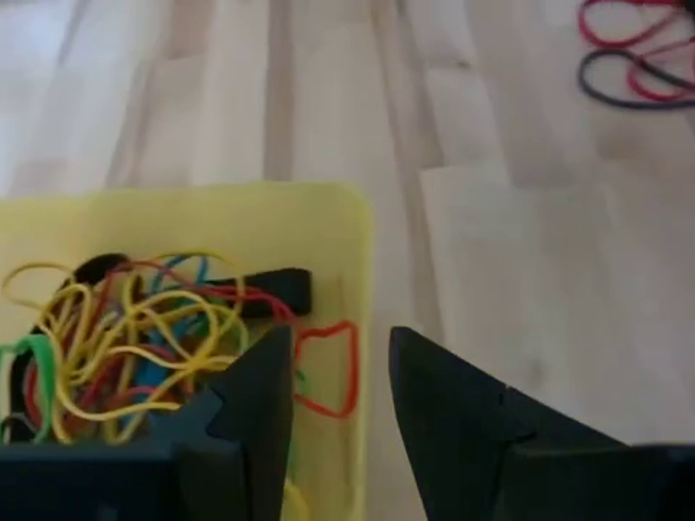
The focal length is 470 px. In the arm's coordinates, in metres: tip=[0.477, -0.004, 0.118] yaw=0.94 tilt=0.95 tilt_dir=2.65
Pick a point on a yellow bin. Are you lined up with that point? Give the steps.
Yellow bin: pixel (277, 225)
Spot straight below the gripper: (372, 444)
Gap right in the image ≈ -0.040 m
Gap up in the image ≈ 0.109 m
Image right, in the arm's axes = (cos(yaw), sin(yaw)) = (cos(0.94), sin(0.94)) = (0.590, 0.808)
Image up, in the arm's axes = (-sin(yaw), cos(yaw)) = (-0.808, 0.590)
Move = gap right × image right + gap up × image up = -0.040 × (0.590, 0.808) + 0.109 × (-0.808, 0.590) = (-0.112, 0.032) m
New position = tip + move = (0.477, -0.004) + (-0.112, 0.032) = (0.365, 0.028) m
Length of the move = √((-0.112)² + 0.032²) = 0.116 m
Lined up (within 0.02 m)? 0.116 ≥ 0.02, so no
